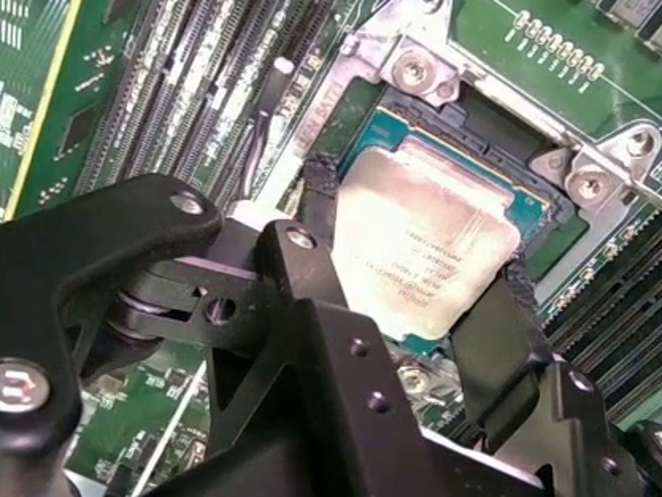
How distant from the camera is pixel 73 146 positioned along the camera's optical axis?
0.447ft

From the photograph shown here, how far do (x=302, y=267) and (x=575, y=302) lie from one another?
88mm

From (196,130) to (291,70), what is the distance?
0.026 meters

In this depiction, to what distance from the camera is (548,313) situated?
0.161m

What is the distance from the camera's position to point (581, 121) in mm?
136

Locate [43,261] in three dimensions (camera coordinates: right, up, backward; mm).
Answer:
(-36, -2, -81)

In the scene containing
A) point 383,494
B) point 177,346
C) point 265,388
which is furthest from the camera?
point 177,346

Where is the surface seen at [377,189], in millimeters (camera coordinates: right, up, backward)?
(10, 13, -138)

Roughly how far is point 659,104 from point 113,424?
0.180 metres

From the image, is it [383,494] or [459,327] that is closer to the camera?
[383,494]

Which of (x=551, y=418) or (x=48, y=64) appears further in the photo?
(x=48, y=64)

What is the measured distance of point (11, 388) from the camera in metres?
0.062

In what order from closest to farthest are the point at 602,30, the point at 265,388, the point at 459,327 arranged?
the point at 265,388
the point at 602,30
the point at 459,327

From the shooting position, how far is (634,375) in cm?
16.7

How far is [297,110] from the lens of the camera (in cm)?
14.1

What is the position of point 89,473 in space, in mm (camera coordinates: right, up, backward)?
(-84, -79, -217)

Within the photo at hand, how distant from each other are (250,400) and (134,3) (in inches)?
3.19

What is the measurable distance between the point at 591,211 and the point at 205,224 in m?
0.088

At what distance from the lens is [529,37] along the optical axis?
129 millimetres

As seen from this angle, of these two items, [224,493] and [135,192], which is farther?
[135,192]

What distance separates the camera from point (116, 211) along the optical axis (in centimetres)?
9.7

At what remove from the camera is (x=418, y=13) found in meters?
0.128

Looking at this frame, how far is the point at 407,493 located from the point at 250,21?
102mm
